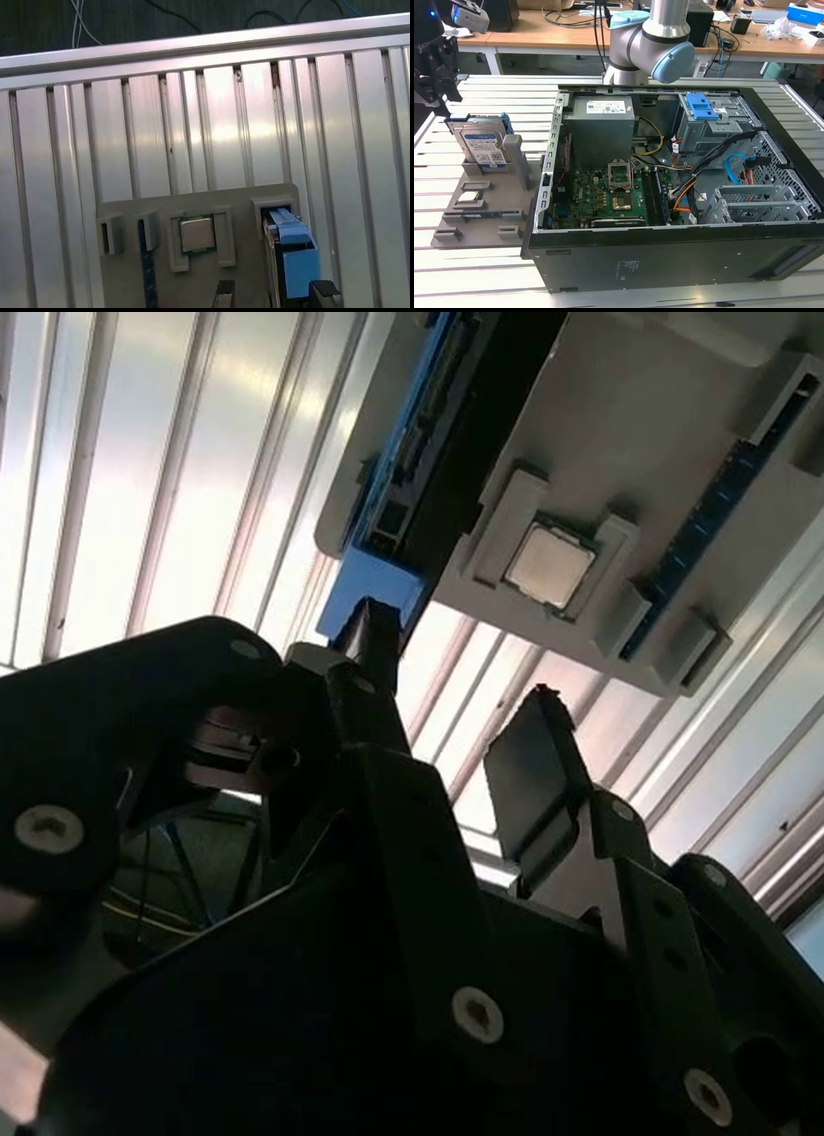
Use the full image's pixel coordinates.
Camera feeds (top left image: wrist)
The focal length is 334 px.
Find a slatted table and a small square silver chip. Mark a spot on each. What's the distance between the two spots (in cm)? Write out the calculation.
Slatted table: pixel (363, 154), depth ≈ 35.6 cm
Small square silver chip: pixel (195, 235), depth ≈ 33.0 cm
Offset across the image ≈ 19.3 cm
Depth offset = 35.6 − 33.0 = 2.6 cm
Total distance = √(offset across the image² + depth offset²) = √(19.3² + 2.6²) = 19.5 cm
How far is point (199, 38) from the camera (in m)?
0.35
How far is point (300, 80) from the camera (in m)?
0.35
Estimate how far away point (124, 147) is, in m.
0.35
